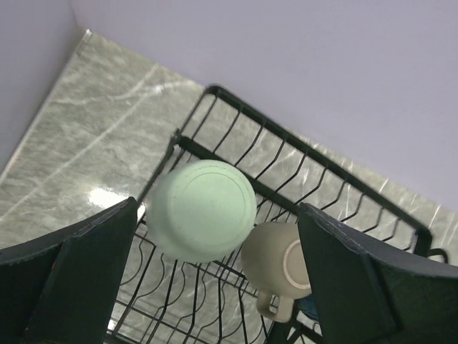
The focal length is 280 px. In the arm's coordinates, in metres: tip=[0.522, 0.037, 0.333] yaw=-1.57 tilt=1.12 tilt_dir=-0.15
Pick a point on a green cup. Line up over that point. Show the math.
Green cup: pixel (204, 208)
Spot straight below the gripper: (214, 208)
Offset right in the image ~ -0.006 m
Offset up in the image ~ 0.000 m
Image right, in the arm's axes = (cos(yaw), sin(yaw)) = (cos(-1.57), sin(-1.57)) = (0.001, -1.000)
Image up, in the arm's axes = (-sin(yaw), cos(yaw)) = (1.000, 0.001)
Move = offset right * image right + offset up * image up = -0.006 * (0.001, -1.000) + 0.000 * (1.000, 0.001) = (0.000, 0.006) m
Target = tip + move = (0.522, 0.037) + (0.000, 0.006) = (0.522, 0.043) m
Distance to move = sqrt(0.000**2 + 0.006**2) = 0.006 m
Lined up to begin with (within 0.02 m)? 0.006 < 0.02, so yes
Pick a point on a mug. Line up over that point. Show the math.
Mug: pixel (283, 261)
Spot straight below the gripper: (214, 208)
Offset right in the image ~ 0.071 m
Offset up in the image ~ -0.033 m
Image right, in the arm's axes = (cos(yaw), sin(yaw)) = (cos(-1.57), sin(-1.57)) = (0.001, -1.000)
Image up, in the arm's axes = (-sin(yaw), cos(yaw)) = (1.000, 0.001)
Move = offset right * image right + offset up * image up = 0.071 * (0.001, -1.000) + (-0.033) * (1.000, 0.001) = (-0.033, -0.071) m
Target = tip + move = (0.522, 0.037) + (-0.033, -0.071) = (0.489, -0.034) m
Distance to move = sqrt((-0.033)**2 + (-0.071)**2) = 0.078 m
Lined up to begin with (within 0.02 m)? 0.078 >= 0.02, so no
